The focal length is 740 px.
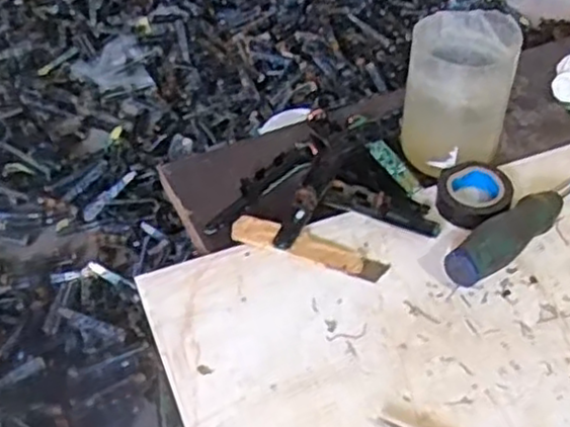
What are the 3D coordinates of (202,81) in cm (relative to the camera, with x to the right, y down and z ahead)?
(-14.4, -23.2, 130.0)

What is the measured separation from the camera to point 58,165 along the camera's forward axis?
1.150 meters

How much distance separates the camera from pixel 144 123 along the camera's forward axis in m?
1.249

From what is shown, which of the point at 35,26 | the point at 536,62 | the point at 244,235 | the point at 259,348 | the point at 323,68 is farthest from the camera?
the point at 35,26

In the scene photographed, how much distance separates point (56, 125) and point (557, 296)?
3.185 feet

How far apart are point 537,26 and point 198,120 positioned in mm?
628

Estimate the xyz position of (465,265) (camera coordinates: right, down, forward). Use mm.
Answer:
(111, 32, 453)

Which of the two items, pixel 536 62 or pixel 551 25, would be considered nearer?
pixel 536 62

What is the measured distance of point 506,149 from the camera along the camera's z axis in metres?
0.586

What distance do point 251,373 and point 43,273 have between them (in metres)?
0.660

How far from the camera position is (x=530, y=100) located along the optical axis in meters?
0.628

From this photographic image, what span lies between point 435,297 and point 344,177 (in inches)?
4.80

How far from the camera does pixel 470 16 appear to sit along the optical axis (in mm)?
534

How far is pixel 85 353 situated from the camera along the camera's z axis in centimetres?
91.6

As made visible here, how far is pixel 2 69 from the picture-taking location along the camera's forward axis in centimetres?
133.8

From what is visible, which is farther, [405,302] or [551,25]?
[551,25]

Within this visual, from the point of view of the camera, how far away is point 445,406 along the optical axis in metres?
0.413

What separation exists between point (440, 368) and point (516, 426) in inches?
2.06

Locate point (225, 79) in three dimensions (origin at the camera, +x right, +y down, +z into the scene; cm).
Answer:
(-10.4, -23.5, 129.4)

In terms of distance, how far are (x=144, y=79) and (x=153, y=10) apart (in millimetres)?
171

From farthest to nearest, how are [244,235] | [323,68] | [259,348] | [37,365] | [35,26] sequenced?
[35,26], [323,68], [37,365], [244,235], [259,348]

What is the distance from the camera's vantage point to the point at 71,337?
93.6cm
